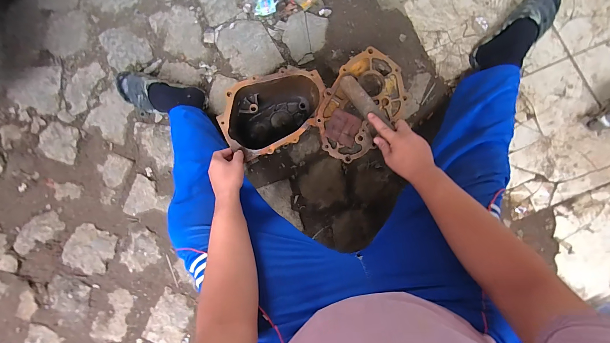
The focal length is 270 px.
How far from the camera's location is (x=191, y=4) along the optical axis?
38.41 inches

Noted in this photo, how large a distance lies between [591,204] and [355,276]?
858mm

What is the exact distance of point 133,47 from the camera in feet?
3.210

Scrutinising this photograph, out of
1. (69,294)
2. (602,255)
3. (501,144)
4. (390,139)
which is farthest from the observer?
(69,294)

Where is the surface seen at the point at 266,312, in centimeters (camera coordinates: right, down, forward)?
(-6.8, 25.0, 47.3)

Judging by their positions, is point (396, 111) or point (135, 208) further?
point (135, 208)

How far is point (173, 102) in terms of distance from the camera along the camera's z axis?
0.822 metres

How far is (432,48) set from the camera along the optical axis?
89.8 cm

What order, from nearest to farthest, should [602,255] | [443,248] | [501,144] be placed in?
[443,248] < [501,144] < [602,255]

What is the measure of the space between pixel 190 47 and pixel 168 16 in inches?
6.01

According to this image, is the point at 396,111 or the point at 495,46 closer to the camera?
the point at 396,111

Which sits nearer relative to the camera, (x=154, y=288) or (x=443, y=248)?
(x=443, y=248)

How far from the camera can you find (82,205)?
0.949m

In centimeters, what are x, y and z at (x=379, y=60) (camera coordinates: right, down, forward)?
(18.7, -27.7, 66.9)

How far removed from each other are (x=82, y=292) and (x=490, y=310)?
118.8 cm

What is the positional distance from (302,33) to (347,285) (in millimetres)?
823

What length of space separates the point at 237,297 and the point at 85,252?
825 mm

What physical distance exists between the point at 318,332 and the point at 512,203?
79.6 cm

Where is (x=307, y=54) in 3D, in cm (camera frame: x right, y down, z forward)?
(1.0, -40.6, 92.5)

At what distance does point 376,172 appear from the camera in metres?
0.864

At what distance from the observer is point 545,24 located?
77.9 centimetres

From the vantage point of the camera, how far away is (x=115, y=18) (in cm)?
99.8

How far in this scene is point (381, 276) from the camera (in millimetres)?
493
